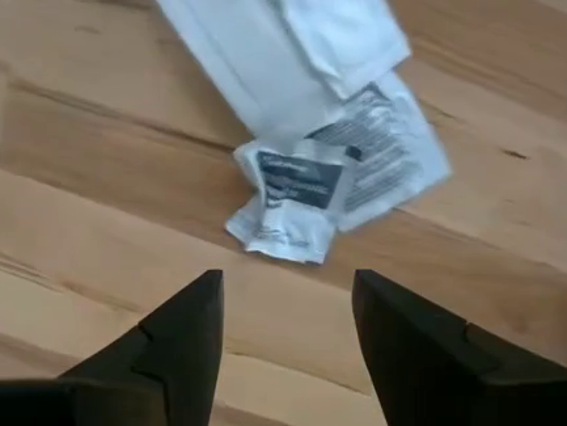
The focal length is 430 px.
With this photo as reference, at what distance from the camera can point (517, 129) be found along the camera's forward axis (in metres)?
0.168

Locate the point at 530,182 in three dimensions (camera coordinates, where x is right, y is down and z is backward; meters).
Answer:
(0.098, -0.012, -0.176)

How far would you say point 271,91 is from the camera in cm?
15.4

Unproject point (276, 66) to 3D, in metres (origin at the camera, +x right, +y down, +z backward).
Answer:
(-0.003, -0.052, -0.151)

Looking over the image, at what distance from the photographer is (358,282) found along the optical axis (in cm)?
10.2

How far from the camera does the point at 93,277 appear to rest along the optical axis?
0.190m

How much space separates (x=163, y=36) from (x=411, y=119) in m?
0.097

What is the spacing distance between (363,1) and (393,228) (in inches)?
3.48

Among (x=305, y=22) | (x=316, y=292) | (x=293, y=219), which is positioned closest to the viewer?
(x=305, y=22)

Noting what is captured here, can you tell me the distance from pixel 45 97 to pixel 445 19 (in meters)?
0.152

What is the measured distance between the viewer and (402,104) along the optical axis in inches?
6.25

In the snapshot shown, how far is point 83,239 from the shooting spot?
18.2 cm

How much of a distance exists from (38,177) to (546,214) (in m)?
0.212

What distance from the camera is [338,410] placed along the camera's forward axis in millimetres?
222

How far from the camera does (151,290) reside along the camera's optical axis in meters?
0.193

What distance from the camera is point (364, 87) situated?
0.155m

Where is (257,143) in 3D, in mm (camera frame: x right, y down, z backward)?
(-10, -26, -161)

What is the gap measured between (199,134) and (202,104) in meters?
0.012

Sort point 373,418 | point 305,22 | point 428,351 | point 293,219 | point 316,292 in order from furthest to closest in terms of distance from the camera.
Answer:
point 373,418 > point 316,292 > point 293,219 > point 305,22 > point 428,351

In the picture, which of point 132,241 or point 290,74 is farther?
point 132,241

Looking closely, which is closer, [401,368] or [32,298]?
[401,368]

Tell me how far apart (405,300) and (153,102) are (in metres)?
0.121

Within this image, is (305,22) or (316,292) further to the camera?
(316,292)
